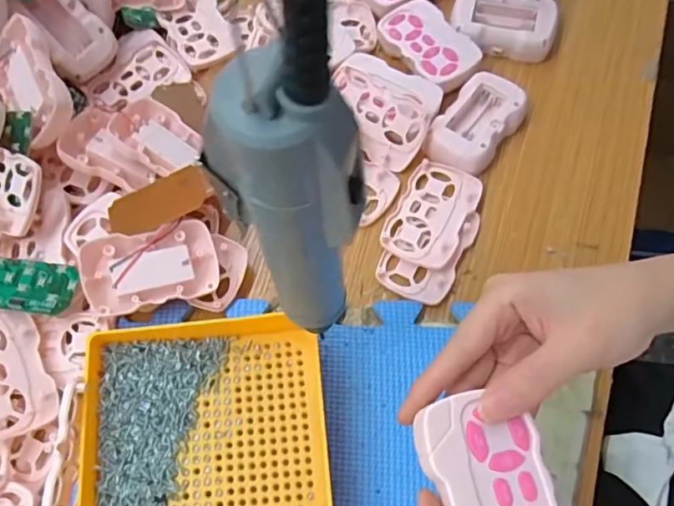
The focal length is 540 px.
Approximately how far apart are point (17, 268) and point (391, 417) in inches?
10.99

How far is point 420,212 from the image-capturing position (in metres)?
0.417

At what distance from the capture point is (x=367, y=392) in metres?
0.352

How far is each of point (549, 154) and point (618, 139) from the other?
0.063 metres

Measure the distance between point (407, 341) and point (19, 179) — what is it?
29.2 cm

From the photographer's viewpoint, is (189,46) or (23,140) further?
(189,46)

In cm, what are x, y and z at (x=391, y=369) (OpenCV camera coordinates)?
(3.6, 8.0, 35.9)

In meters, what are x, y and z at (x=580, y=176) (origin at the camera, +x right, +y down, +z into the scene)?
(0.193, -0.058, 0.445)

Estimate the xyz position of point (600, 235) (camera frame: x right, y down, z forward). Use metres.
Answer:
(0.197, -0.011, 0.416)

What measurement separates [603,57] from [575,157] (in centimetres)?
11.5

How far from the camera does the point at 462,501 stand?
0.217m

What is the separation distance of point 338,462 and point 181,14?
1.330 feet

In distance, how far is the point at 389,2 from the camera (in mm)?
499

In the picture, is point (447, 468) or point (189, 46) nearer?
point (447, 468)

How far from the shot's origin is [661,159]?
1.331m

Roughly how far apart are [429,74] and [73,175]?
29.1 centimetres

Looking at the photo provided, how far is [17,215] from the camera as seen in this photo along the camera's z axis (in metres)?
0.372

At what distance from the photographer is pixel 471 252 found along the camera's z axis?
41.4 cm

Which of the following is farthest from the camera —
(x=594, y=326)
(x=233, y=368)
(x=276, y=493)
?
(x=233, y=368)

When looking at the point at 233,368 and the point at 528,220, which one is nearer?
the point at 233,368

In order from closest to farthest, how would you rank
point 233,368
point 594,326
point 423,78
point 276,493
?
1. point 594,326
2. point 276,493
3. point 233,368
4. point 423,78

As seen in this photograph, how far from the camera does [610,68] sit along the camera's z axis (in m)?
0.502

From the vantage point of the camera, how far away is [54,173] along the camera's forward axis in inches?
16.11
